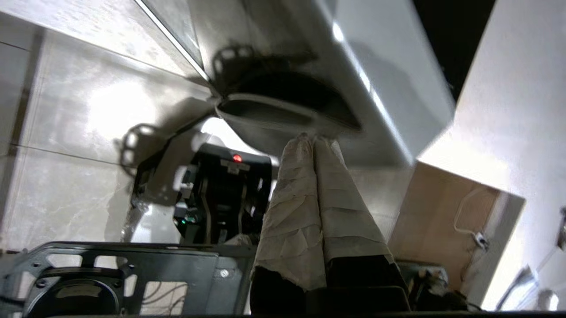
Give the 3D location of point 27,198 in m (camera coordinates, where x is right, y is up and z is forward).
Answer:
(-0.884, -0.124, 0.977)

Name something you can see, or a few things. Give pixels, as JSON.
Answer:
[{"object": "curved handle", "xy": [281, 104]}]

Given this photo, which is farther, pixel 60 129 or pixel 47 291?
pixel 60 129

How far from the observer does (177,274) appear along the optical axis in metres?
0.40

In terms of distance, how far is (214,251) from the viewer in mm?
427

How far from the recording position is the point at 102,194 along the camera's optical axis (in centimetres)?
106.5

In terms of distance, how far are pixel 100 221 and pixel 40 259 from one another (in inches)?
34.61

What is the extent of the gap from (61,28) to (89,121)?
862 millimetres

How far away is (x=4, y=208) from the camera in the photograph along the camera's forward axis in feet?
3.15

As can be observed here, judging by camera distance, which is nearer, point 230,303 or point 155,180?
point 230,303

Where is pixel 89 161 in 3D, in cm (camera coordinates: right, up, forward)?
(-69.6, 0.2, 101.7)

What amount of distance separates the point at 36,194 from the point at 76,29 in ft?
3.31

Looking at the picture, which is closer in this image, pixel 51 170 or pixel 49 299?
pixel 49 299

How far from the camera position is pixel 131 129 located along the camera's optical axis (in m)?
1.03

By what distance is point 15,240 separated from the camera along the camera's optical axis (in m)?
1.00

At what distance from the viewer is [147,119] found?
1037 millimetres

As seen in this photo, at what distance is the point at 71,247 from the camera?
0.34m

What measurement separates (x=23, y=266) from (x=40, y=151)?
836 millimetres
